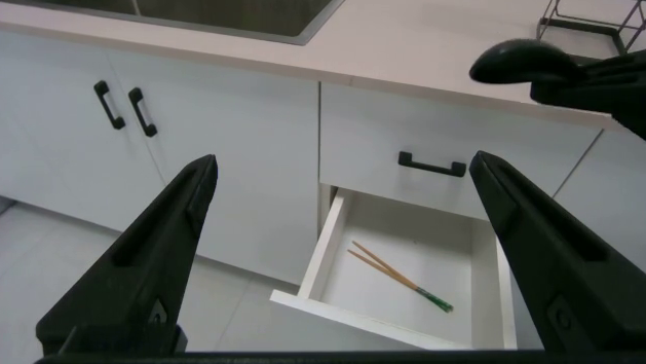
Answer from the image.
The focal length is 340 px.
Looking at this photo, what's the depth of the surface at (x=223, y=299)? Maybe 0.991 metres.
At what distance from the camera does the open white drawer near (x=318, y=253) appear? It's 0.585 metres away.
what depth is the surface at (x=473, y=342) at 0.607 metres.
